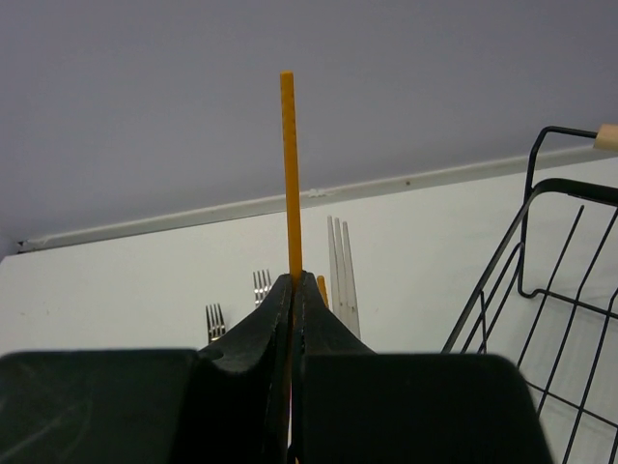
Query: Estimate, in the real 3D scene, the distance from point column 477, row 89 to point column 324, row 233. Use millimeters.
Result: 268 mm
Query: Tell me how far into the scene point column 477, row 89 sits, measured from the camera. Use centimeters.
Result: 47.1 cm
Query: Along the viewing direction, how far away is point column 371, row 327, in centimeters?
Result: 43.1 cm
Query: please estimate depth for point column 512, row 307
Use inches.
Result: 15.8 in
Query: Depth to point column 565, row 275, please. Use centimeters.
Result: 40.5 cm
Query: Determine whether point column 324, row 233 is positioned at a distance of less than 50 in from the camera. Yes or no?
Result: Yes
